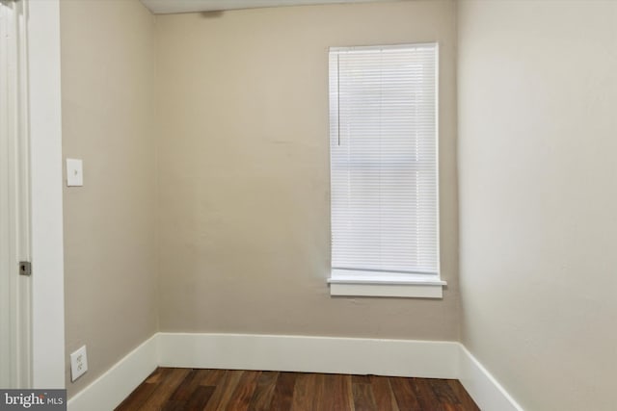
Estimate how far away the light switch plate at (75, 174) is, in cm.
134.4
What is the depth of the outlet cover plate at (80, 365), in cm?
136.4
